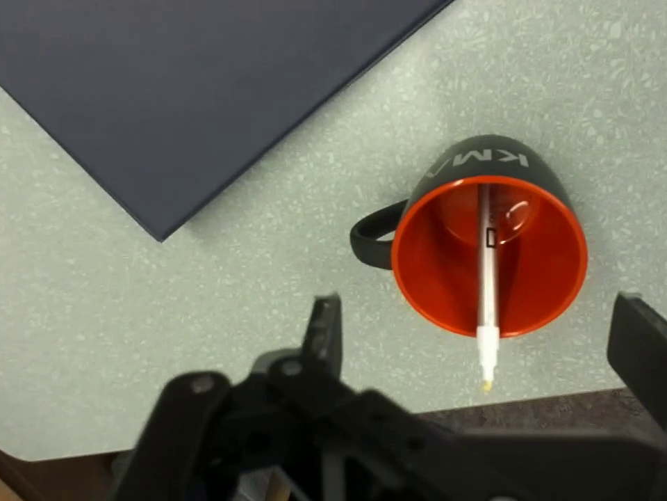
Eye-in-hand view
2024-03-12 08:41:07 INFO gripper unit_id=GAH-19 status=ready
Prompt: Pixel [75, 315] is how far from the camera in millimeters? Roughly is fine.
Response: 468mm

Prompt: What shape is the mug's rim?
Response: The mug's rim is round.

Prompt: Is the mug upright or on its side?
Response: on its side

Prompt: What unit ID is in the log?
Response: GAH-19

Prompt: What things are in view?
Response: A mug with a pen-like marker in it, a dark flat object with a straight-edged corner, a speckled tabletop and parts of a black gripper are in view.

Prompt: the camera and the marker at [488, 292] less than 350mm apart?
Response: yes

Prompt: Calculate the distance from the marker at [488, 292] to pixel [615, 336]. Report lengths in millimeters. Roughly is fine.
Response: 96mm

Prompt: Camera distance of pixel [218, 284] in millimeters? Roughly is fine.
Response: 405mm

